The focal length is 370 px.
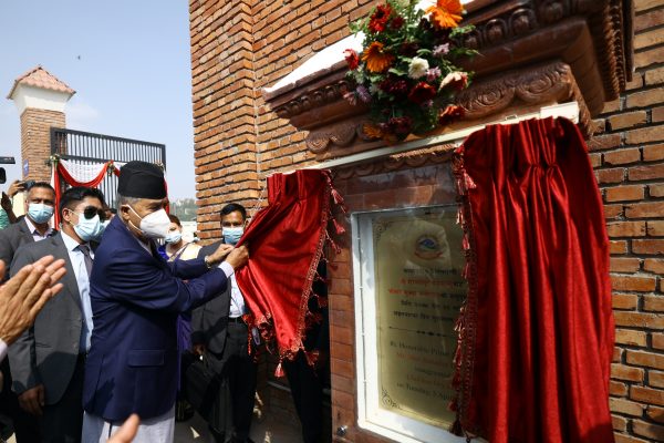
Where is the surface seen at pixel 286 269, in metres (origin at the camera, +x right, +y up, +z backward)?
(-0.30, -0.31, -2.40)

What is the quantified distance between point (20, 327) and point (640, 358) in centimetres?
310

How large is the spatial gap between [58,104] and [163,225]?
13620mm

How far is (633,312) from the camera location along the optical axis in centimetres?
212

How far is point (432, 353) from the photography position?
2.02 metres

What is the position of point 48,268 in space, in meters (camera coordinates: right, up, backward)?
(-1.26, -0.21, -1.65)

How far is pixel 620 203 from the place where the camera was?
85.3 inches

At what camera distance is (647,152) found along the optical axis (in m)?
2.09

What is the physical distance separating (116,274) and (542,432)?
7.38ft

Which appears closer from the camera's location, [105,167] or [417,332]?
[417,332]

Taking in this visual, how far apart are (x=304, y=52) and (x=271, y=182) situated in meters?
1.94

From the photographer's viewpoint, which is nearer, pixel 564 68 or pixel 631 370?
pixel 564 68

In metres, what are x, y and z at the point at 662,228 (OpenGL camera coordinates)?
(1.80, -0.04, -2.03)

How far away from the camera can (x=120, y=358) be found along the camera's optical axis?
2227 millimetres

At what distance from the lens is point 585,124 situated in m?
1.70

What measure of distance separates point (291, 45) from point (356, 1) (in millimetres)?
862

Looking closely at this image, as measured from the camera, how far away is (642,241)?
6.86ft

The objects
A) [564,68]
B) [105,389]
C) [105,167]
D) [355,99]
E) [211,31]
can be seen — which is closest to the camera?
[564,68]

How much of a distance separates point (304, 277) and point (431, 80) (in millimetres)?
1322

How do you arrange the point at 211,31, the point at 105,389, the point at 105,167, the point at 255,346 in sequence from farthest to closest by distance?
the point at 105,167 > the point at 211,31 > the point at 255,346 > the point at 105,389

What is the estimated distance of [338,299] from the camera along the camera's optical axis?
2314mm

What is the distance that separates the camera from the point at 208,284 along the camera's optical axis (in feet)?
7.77

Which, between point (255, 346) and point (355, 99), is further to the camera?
point (255, 346)
